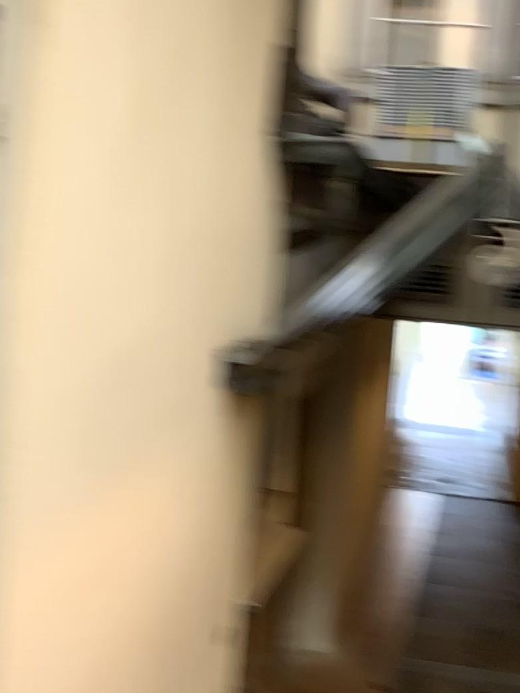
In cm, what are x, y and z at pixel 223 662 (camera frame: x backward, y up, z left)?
(-431, -128, 14)

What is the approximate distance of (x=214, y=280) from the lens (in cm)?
375

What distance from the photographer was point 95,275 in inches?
106

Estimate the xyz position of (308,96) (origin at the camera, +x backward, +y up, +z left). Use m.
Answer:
(-4.24, 1.00, -0.20)

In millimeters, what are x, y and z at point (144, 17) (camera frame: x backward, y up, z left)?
(-2808, 871, 304)

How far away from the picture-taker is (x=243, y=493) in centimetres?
452

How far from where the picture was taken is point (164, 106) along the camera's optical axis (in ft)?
10.0

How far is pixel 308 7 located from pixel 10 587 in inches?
107

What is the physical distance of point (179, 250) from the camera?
3.34m

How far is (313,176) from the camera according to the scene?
4.46 meters

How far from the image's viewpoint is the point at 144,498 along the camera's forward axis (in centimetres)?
328

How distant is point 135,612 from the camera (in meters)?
3.29

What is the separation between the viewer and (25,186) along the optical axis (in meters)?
2.27
